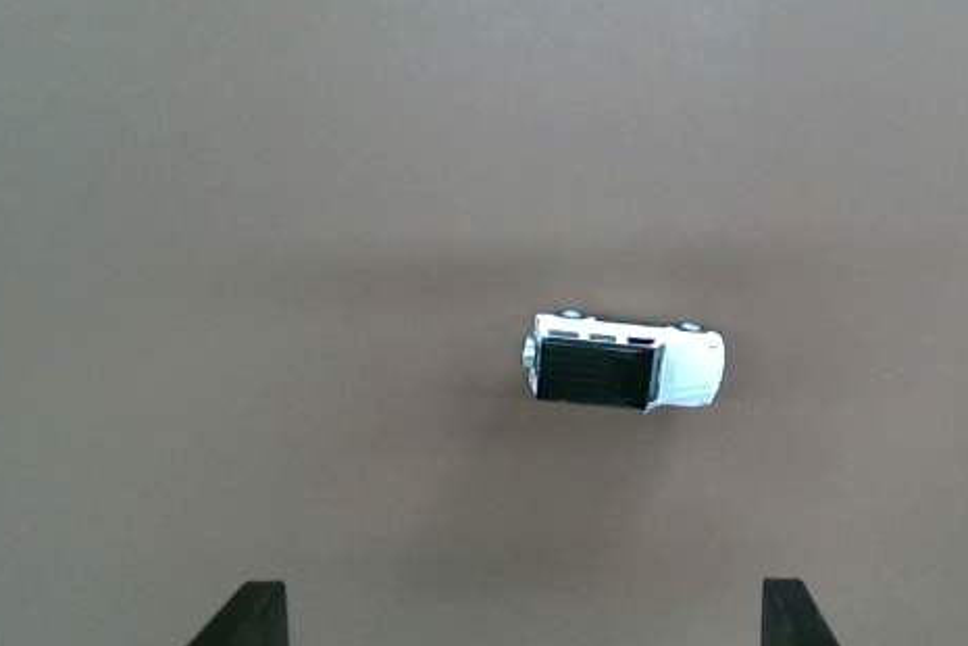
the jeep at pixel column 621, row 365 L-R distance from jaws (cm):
right by 4
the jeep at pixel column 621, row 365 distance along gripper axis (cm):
34
